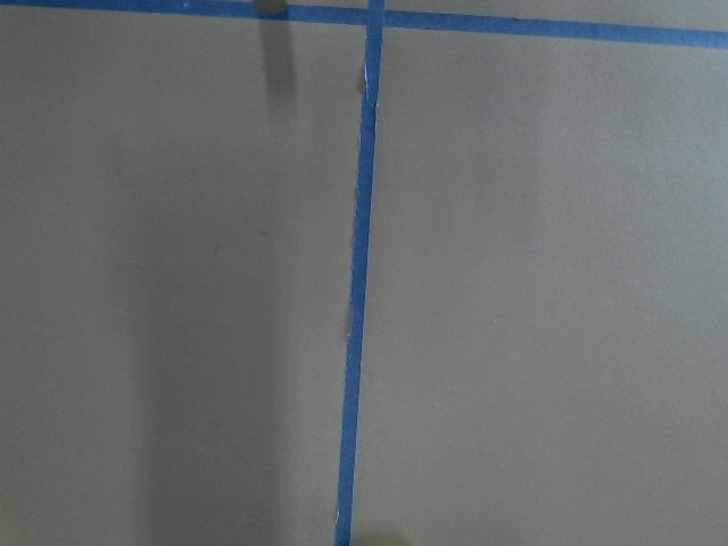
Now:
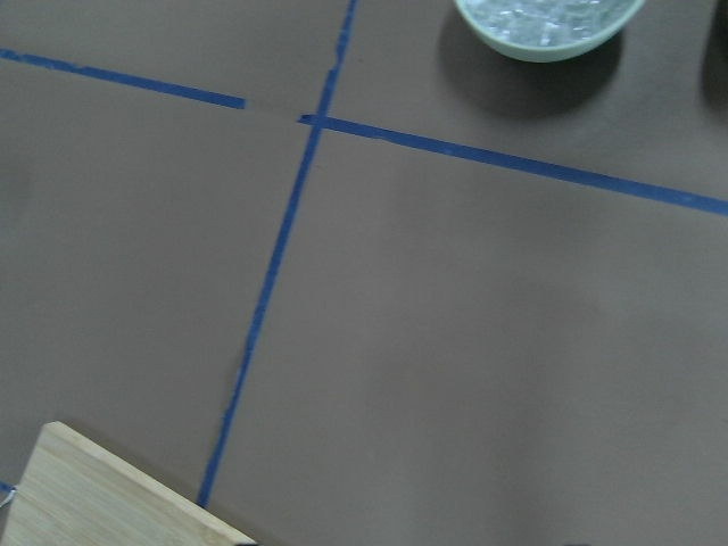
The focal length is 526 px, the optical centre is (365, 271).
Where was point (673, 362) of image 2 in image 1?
[206, 189]
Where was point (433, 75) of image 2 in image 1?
out of view
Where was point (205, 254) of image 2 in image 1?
out of view
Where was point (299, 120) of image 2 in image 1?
out of view
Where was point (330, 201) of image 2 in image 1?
out of view
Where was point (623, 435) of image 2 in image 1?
[176, 277]
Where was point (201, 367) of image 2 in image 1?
out of view
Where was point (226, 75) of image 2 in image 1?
out of view
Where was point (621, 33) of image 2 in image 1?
out of view
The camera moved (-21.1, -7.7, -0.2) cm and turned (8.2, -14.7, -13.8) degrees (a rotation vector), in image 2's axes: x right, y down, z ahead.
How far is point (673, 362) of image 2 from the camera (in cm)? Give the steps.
In image 1: (206, 189)
Lens distortion: small
With the camera's turn undone = (206, 189) rotated by (-8.2, 14.7, 13.8) degrees = (360, 248)
Parallax in x = 360 - 673 = -313 px
Pixels from centre = 360 - 365 = -5 px
Depth = (focal length * move right - pixels from centre * move ahead) / parallax = (526 * (-21.1) - (-5) * (-0.2)) / (-313) = (-11098.6 - 1) / (-313) = -11099.6 / (-313) = 35.5 cm
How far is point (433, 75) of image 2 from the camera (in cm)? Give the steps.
In image 1: out of view, so can't triangulate
Depth ~ 42.0 cm
